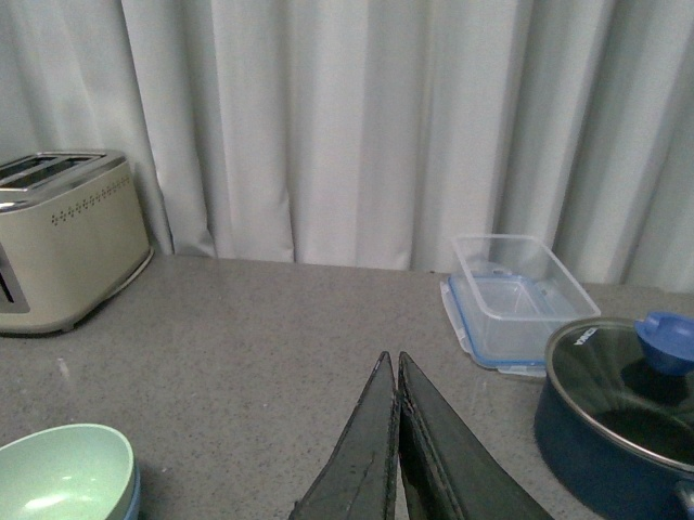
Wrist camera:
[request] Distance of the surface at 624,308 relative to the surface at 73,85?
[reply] 85.3 cm
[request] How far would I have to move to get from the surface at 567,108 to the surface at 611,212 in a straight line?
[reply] 16.6 cm
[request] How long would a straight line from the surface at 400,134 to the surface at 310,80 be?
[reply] 14.0 cm
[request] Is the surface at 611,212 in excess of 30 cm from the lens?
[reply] yes
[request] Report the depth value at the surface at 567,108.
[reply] 55.0 cm
